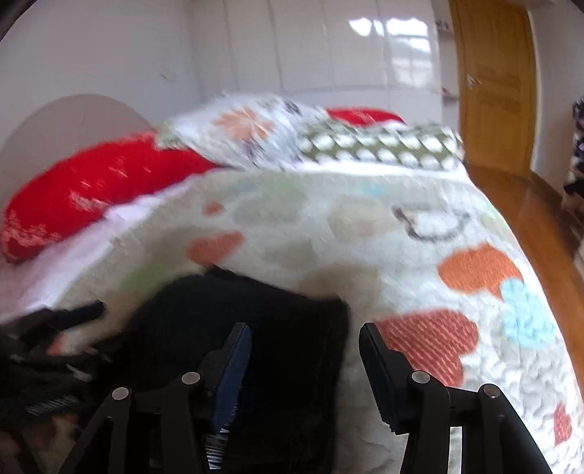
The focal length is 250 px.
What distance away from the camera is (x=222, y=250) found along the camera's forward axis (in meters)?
0.342

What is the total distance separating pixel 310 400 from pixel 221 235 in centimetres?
30.0

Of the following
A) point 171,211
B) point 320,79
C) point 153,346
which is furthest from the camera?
point 320,79

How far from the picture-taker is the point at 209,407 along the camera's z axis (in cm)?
5.8

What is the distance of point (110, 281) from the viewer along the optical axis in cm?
32.6

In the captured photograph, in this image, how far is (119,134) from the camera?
4.481 ft

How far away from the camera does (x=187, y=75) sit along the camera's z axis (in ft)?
6.029

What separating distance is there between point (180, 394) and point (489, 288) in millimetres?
270

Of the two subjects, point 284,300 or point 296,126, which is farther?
point 296,126

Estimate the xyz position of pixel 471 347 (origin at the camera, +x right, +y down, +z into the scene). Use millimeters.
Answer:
(149, 87, 153)

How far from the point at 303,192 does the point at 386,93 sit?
5.673 feet

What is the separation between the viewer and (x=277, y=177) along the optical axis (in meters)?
0.538

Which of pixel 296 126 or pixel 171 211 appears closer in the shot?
pixel 171 211

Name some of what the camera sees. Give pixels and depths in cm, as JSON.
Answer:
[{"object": "pants", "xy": [259, 343], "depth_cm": 15.3}]

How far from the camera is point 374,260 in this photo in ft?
0.879

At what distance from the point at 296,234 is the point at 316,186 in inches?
6.17

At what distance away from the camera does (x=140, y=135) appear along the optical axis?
2.217ft

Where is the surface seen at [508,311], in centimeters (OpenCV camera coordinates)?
(21.0, 6.5, 16.7)
